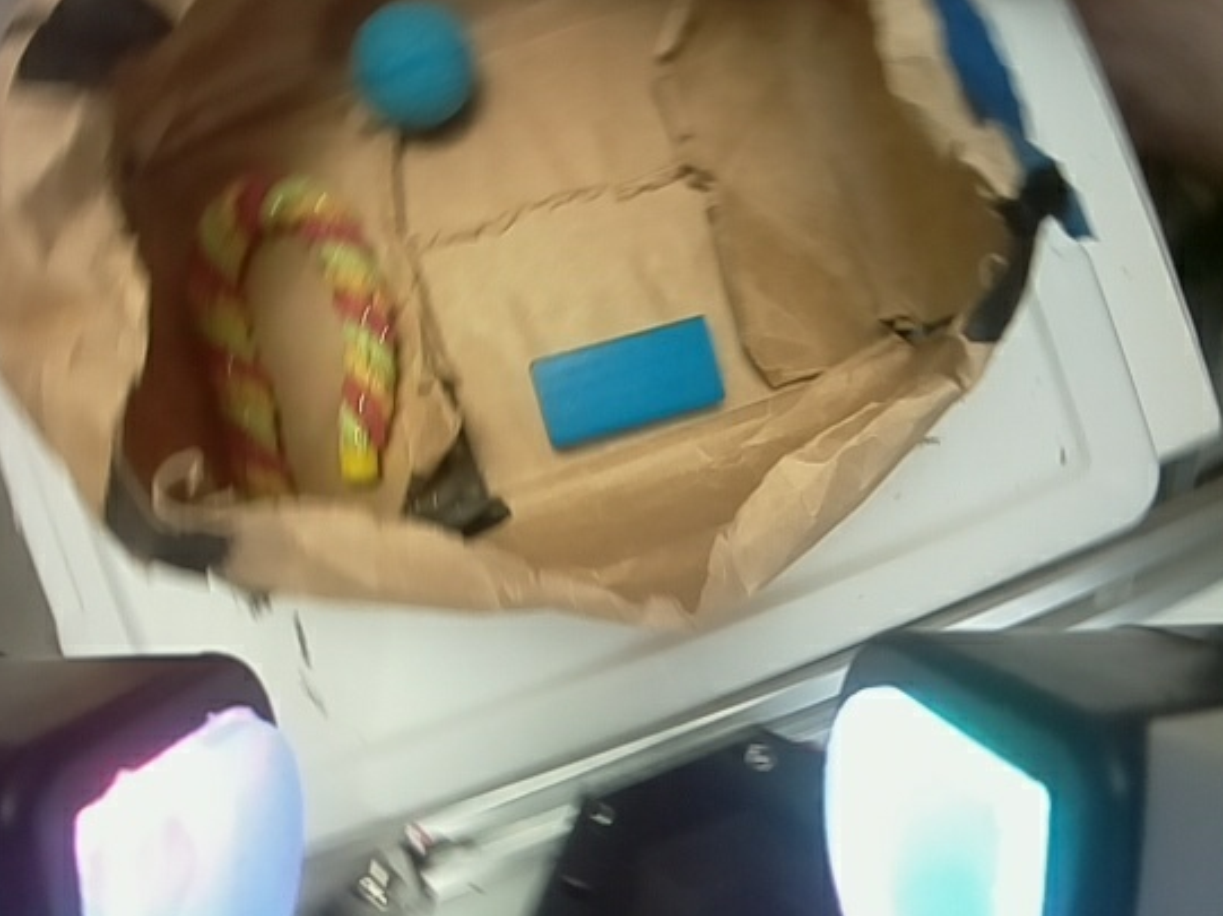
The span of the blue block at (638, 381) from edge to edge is 3.0 cm.
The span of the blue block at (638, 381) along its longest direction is 6.2 cm.
